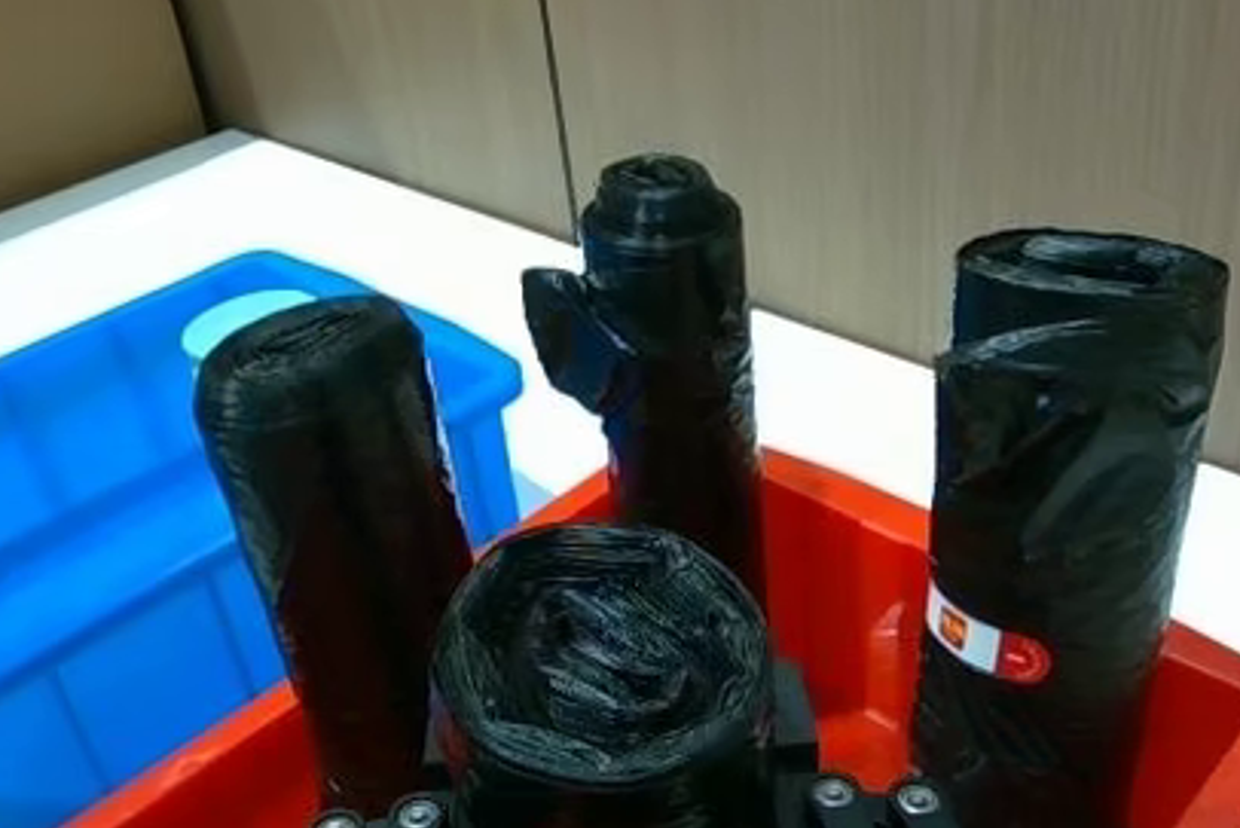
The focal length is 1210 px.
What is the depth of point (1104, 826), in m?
0.242
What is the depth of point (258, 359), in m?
0.218
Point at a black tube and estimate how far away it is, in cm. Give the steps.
Position in the image: (313, 395)
Opposite edges: (257, 583), (459, 525)
Apparent span = √((459 - 257)² + (583 - 525)²) = 210 px
True span ≈ 4.0 cm
Distance from the camera = focal length · true span / apparent span = 1210 · 4.0 / 210 = 23.0 cm
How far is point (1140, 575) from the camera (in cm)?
21.8
